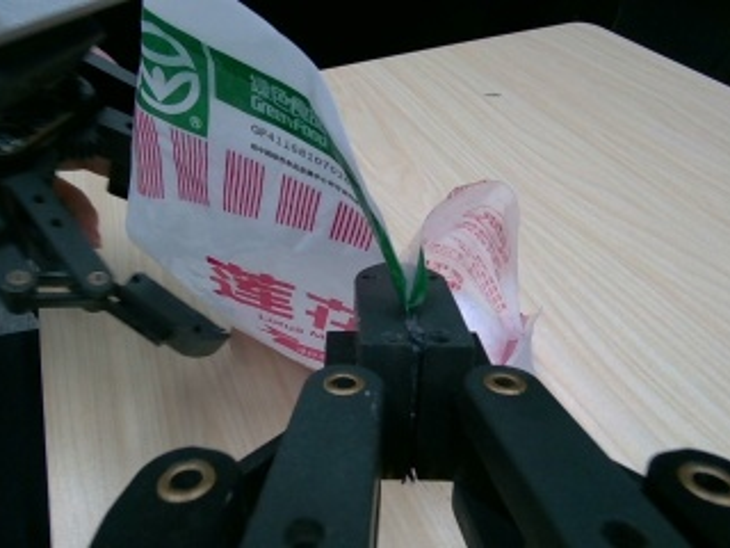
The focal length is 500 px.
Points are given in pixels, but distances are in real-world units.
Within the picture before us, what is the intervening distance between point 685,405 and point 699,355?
35 millimetres

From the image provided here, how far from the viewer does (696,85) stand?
474 mm

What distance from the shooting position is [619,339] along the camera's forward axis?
264 millimetres

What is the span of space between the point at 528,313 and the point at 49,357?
0.825 feet

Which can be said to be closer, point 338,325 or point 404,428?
point 404,428

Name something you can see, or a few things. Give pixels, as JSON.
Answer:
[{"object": "bag", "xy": [247, 195]}]

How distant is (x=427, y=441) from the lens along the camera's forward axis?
7.9 centimetres

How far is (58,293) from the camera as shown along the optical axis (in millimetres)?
156

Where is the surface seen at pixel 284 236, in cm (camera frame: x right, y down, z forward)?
(-2.0, -0.9, 12.1)

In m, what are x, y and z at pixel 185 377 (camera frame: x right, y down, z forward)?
(-0.088, 0.051, 0.240)

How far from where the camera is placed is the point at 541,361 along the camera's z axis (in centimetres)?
25.3

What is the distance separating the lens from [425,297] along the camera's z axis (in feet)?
0.300

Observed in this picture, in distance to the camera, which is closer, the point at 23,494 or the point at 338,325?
the point at 338,325

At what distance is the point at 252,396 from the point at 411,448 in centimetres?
16.8

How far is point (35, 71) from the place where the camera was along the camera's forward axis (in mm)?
144

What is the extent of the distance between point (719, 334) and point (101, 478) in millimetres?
313

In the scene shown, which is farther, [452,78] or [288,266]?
[452,78]

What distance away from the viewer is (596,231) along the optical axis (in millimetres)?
324
